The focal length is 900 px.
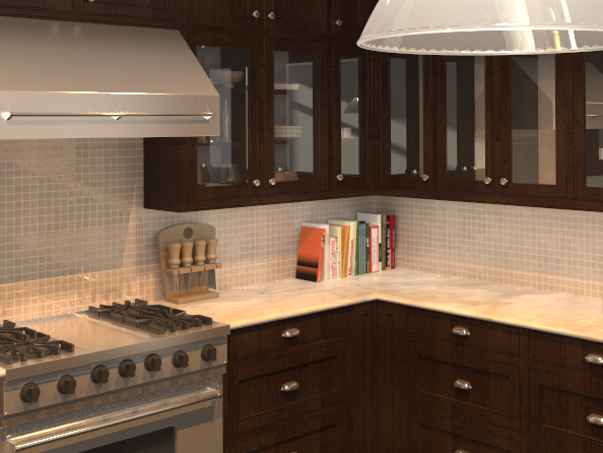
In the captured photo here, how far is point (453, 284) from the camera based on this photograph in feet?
14.8

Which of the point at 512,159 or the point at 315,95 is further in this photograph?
the point at 315,95

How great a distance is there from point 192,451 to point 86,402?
55 cm

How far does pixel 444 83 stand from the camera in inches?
169

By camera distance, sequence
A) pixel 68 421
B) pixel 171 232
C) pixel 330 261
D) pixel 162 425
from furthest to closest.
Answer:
pixel 330 261, pixel 171 232, pixel 162 425, pixel 68 421

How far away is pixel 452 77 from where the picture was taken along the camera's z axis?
4.25 metres

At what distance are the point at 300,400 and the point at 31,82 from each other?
1.82m

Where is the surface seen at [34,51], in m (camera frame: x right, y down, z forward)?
(-0.98, -0.64, 3.30)

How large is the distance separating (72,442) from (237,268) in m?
1.40

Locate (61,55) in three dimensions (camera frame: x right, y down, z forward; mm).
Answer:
(-893, -638, 3358)

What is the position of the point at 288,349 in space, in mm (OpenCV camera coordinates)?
(-51, 530, 4008)

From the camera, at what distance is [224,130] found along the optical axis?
4.06 metres

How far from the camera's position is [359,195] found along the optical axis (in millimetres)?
4643

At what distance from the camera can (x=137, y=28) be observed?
3.71 m

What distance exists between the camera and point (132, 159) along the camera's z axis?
4.10m

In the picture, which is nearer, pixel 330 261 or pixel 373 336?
pixel 373 336

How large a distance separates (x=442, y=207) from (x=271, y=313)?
1296 millimetres

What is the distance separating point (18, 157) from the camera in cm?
376

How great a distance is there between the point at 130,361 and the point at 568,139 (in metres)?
2.01

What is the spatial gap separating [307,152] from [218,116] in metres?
0.82

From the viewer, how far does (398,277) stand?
473 centimetres

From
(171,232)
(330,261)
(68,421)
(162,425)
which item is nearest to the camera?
(68,421)

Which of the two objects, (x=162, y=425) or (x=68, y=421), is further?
(x=162, y=425)
